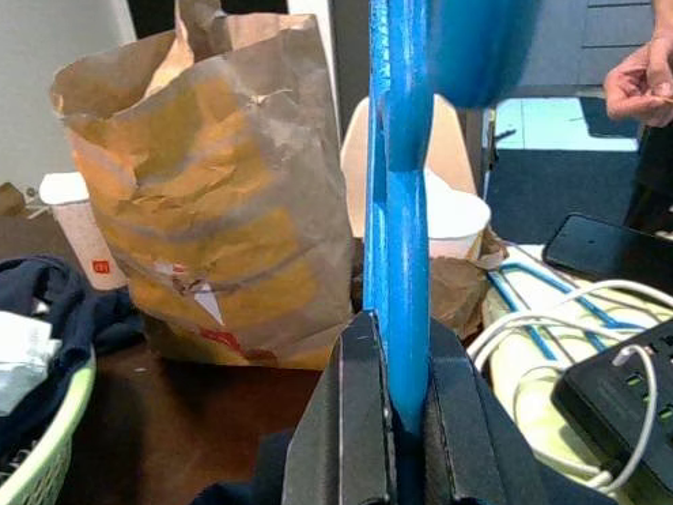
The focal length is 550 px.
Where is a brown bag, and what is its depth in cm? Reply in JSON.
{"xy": [200, 125], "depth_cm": 33.8}
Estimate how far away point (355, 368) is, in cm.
8.3
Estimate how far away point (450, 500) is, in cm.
6.4
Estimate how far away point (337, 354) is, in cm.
8.7
